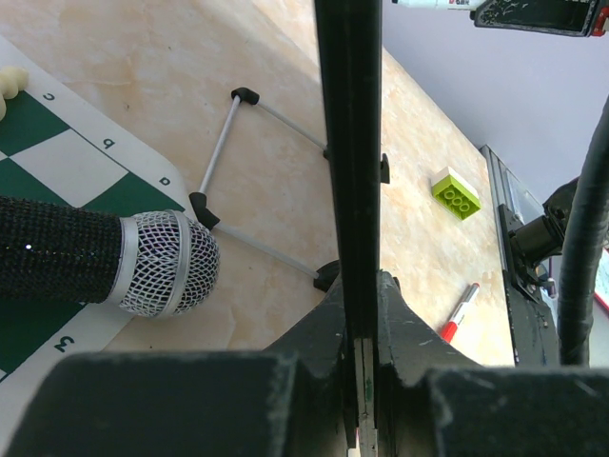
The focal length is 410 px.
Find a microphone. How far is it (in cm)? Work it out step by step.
Pixel: (39, 251)
Edge pixels: (79, 301), (88, 212)
Apparent size = √((88 - 79)² + (301 - 212)²) = 89 px
Real size ≈ 3.6 cm
Depth = focal length · real size / apparent size = 410 · 3.6 / 89 = 16.6 cm
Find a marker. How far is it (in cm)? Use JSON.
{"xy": [462, 309], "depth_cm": 42.2}
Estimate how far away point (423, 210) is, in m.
0.497
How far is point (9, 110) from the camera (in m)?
0.206
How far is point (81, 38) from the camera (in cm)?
26.3
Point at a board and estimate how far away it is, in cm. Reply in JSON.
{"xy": [56, 156], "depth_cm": 21.1}
